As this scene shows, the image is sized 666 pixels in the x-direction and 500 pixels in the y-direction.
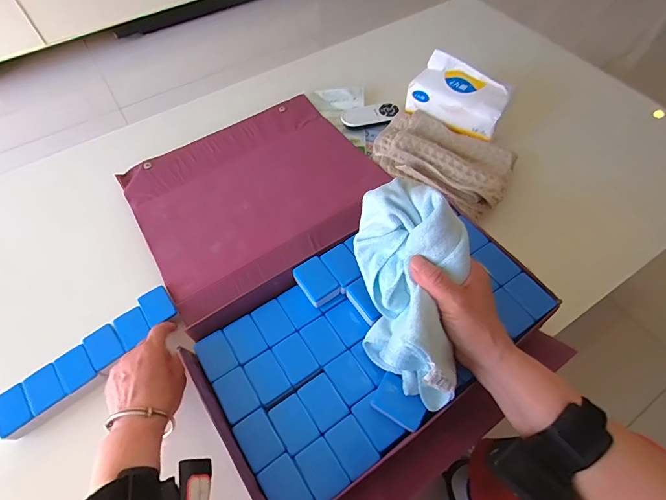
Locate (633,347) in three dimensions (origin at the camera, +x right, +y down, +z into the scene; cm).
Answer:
(85.3, 27.6, 103.3)

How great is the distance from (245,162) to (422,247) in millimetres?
415

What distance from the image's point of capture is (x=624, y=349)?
1.05 metres

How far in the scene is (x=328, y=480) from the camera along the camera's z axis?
1.134ft

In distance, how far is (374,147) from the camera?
2.058ft

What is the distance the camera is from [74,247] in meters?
0.57

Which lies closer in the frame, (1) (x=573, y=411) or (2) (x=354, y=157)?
(1) (x=573, y=411)

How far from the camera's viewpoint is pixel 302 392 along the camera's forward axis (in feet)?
1.28

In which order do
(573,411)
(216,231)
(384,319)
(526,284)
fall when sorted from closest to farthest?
(573,411) < (384,319) < (526,284) < (216,231)

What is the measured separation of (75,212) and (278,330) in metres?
0.42

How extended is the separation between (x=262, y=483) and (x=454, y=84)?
25.00 inches

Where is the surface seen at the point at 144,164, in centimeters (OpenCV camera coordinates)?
(-32.1, -14.6, 61.9)

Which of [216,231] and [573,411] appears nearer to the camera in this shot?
[573,411]

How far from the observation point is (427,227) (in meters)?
0.32

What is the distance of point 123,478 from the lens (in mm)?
295

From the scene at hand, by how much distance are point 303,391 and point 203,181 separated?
1.293 feet

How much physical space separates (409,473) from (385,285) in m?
0.20

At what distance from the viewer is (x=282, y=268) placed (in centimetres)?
50.7

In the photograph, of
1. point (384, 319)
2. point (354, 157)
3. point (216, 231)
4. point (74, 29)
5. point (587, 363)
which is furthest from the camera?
point (74, 29)

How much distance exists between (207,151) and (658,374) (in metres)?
1.32

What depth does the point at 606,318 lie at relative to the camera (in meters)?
1.02

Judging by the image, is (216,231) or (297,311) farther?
(216,231)

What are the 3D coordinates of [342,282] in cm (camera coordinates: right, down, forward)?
(1.1, 3.7, 42.6)
